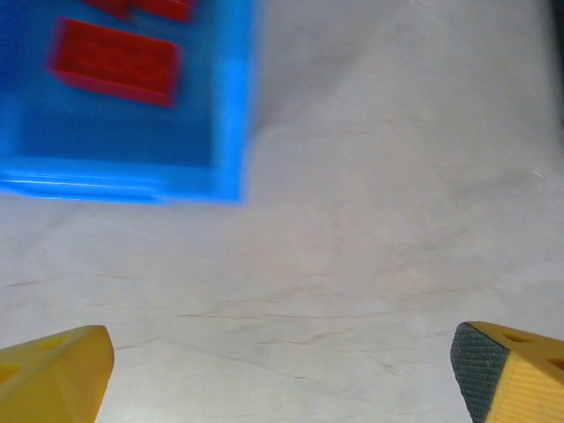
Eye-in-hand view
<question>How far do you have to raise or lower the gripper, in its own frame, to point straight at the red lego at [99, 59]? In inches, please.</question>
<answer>2.5 inches up</answer>
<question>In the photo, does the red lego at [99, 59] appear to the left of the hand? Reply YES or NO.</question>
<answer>YES</answer>
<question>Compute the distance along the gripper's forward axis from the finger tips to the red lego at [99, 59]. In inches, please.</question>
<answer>5.8 inches</answer>
